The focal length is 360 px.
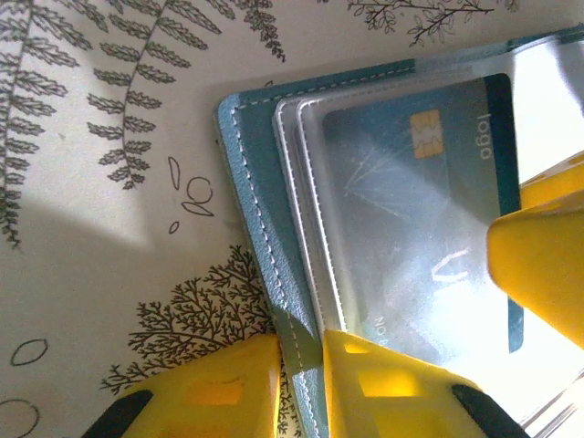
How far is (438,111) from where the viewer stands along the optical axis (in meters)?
0.095

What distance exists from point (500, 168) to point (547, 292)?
53 mm

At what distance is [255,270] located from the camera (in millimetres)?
88

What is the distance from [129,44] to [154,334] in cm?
6.1

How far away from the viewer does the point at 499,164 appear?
0.354ft

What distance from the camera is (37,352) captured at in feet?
0.225

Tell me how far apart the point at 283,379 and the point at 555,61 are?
14.1cm

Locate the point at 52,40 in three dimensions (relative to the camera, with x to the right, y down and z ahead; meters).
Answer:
(-0.044, -0.032, 0.063)

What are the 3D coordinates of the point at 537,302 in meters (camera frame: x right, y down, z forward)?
(0.048, 0.016, 0.070)

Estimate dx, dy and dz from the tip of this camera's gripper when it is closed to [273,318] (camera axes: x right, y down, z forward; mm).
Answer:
(-7, -10, -7)

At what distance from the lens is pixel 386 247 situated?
0.314ft

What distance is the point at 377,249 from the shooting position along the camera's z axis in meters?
0.094

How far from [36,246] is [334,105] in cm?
6.8

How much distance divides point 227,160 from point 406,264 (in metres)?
0.057

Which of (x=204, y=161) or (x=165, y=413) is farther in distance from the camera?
(x=204, y=161)

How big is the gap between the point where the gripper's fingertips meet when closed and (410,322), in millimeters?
35

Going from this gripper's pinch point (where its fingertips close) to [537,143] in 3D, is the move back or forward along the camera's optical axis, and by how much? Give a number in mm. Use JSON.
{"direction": "forward", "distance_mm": 35}

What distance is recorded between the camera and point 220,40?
0.253 feet

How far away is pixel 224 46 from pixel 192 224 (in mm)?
40

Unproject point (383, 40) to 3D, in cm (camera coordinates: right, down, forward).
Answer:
(2.4, -4.9, 9.8)

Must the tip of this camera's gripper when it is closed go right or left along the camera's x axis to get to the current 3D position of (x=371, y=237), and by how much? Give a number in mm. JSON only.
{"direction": "right", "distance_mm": 18}

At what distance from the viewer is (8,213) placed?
64mm

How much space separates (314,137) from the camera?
0.265ft

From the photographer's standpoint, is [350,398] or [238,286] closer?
[350,398]
